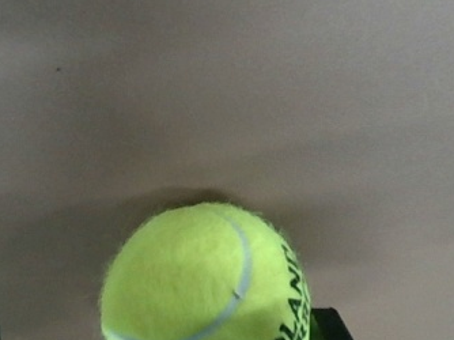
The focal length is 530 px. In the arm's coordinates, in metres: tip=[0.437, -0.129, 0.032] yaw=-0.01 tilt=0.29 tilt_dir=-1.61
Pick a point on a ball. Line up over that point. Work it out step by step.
Ball: at (207, 302)
Spot straight below the gripper: (156, 322)
Offset right in the picture ≈ 0.016 m
Offset up in the picture ≈ 0.015 m
Picture right, in the arm's axes = (cos(yaw), sin(yaw)) = (cos(-0.01), sin(-0.01)) = (1.000, -0.010)
Picture up, in the arm's axes = (-sin(yaw), cos(yaw)) = (0.010, 1.000)
Move = offset right × picture right + offset up × picture up = 0.016 × (1.000, -0.010) + 0.015 × (0.010, 1.000) = (0.016, 0.015) m
New position = tip + move = (0.437, -0.129) + (0.016, 0.015) = (0.453, -0.114) m
Length of the move = √(0.016² + 0.015²) = 0.022 m
Lined up to begin with (within 0.02 m)? 0.022 ≥ 0.02, so no
